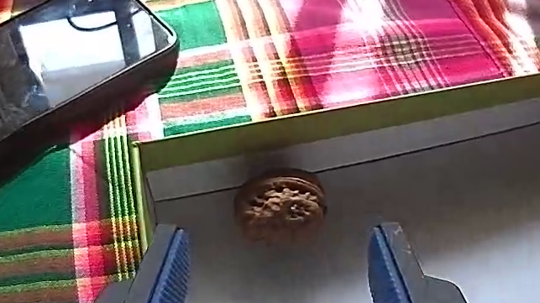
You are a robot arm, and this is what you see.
Question: which is tinier in reality, the wrinkled brown walnut or the phone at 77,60?
Answer: wrinkled brown walnut

Question: what's the camera-frame offset from the phone at 77,60 to the wrinkled brown walnut at 278,207 (left/right, up/down, forward/back)? (Unit: cm) No need to be exact. Count left and up and forward as positive.
Answer: [-9, -5, -6]

